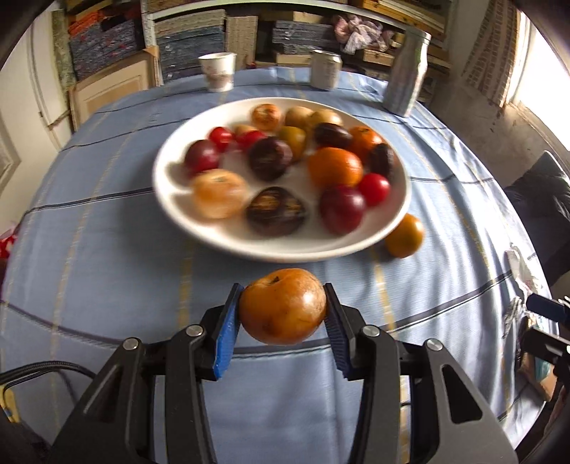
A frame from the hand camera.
1. Give the depth of the spot at (295, 382) relative to the camera.
approximately 4.8 inches
2. Which is further into the scene, the spot at (350, 248) or the spot at (456, 145)?
the spot at (456, 145)
3. Along the viewing direction, how far away is the spot at (141, 375)?
approximately 2.1 inches
4. Which of the spot at (147, 109) and the spot at (383, 334) is at the front, depth-wise?
the spot at (383, 334)
5. In this picture, how far from the camera is the spot at (462, 276)?
approximately 6.6 inches
6. Estimate, in the real 3D scene, the distance from the spot at (456, 145) to the spot at (350, 248).
approximately 16.0 inches
